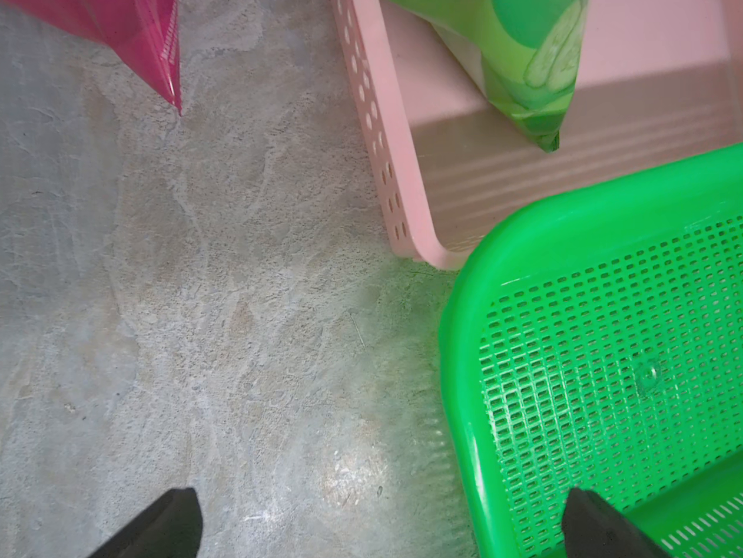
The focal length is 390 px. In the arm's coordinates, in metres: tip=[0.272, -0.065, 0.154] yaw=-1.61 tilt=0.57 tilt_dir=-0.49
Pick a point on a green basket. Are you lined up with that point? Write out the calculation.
Green basket: pixel (702, 327)
Where the gripper would land: (321, 376)
Gap right in the picture ≈ 0.285 m
Gap up in the picture ≈ 0.020 m
Picture right, in the arm's axes = (cos(yaw), sin(yaw)) = (cos(-1.61), sin(-1.61)) = (-0.039, -0.999)
Picture up, in the arm's axes = (-sin(yaw), cos(yaw)) = (0.999, -0.039)
Move = gap right × picture right + gap up × picture up = 0.285 × (-0.039, -0.999) + 0.020 × (0.999, -0.039) = (0.009, -0.285) m
Target = tip + move = (0.272, -0.065) + (0.009, -0.285) = (0.281, -0.350) m
Distance to move = √(0.009² + (-0.285)²) = 0.285 m
Lined up (within 0.02 m)? 0.285 ≥ 0.02, so no
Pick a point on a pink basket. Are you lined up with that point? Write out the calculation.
Pink basket: pixel (742, 35)
Where the gripper would land: (321, 376)
Gap right in the picture ≈ 0.319 m
Gap up in the picture ≈ 0.230 m
Picture right, in the arm's axes = (cos(yaw), sin(yaw)) = (cos(-1.61), sin(-1.61)) = (-0.039, -0.999)
Picture up, in the arm's axes = (-sin(yaw), cos(yaw)) = (0.999, -0.039)
Move = gap right × picture right + gap up × picture up = 0.319 × (-0.039, -0.999) + 0.230 × (0.999, -0.039) = (0.217, -0.328) m
Target = tip + move = (0.272, -0.065) + (0.217, -0.328) = (0.489, -0.393) m
Distance to move = √(0.217² + (-0.328)²) = 0.393 m
Lined up (within 0.02 m)? 0.393 ≥ 0.02, so no
